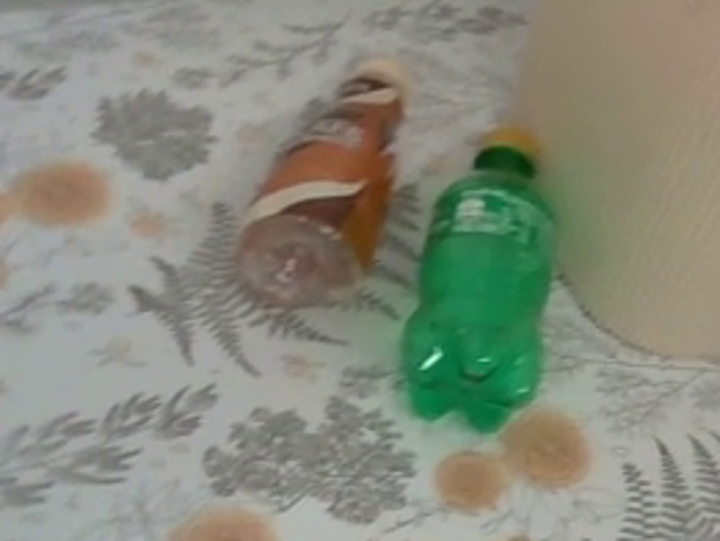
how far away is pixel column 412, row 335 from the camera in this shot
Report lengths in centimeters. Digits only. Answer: 46.0
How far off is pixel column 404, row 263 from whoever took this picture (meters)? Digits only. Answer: 0.538
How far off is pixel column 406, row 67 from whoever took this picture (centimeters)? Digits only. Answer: 63.1
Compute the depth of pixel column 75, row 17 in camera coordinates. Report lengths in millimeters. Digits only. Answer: 607
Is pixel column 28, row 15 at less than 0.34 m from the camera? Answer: no
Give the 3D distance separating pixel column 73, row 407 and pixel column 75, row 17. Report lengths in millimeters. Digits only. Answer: 242
